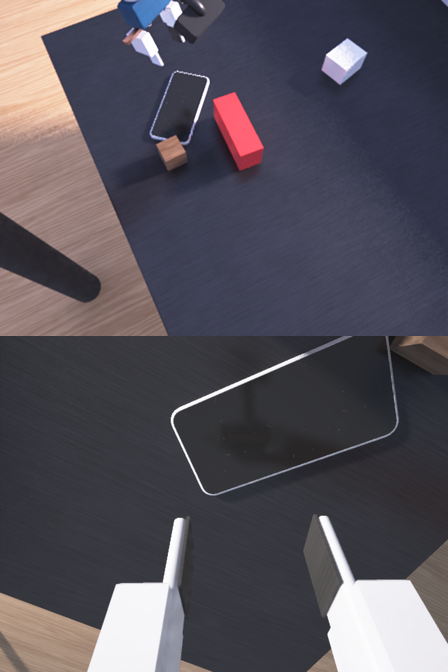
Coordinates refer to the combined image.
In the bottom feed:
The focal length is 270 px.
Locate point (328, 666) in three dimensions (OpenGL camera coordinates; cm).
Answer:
(55.1, -85.8, -143.9)

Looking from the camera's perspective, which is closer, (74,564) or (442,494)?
(442,494)

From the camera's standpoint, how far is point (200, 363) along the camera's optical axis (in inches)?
7.15

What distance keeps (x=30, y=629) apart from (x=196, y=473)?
5.785 feet

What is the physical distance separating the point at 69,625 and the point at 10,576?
1416 millimetres

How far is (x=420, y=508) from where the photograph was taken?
0.712 feet

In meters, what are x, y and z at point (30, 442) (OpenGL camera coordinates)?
(-0.152, 0.049, -0.214)

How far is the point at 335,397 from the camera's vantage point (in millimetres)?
178

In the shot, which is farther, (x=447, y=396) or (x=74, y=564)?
(x=74, y=564)

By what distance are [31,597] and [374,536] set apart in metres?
0.347

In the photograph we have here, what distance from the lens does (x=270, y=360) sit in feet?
0.585

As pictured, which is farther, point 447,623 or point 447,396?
point 447,623

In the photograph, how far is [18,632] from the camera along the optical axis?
1483 millimetres

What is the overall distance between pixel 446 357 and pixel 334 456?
0.081 meters

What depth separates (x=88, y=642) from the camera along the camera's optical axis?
4.858 ft

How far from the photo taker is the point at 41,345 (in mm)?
183

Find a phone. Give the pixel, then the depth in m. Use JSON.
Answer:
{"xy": [290, 414], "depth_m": 0.184}

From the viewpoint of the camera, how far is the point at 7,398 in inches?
7.87
